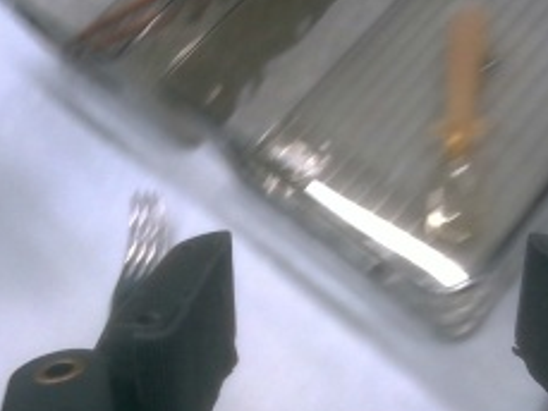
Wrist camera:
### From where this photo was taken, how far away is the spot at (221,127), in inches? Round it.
12 in

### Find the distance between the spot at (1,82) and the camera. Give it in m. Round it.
0.39 m

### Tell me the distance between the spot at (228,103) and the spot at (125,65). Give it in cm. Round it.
7 cm

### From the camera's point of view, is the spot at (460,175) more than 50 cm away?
no

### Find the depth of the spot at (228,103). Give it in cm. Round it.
31 cm

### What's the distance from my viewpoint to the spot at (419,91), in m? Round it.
0.27 m

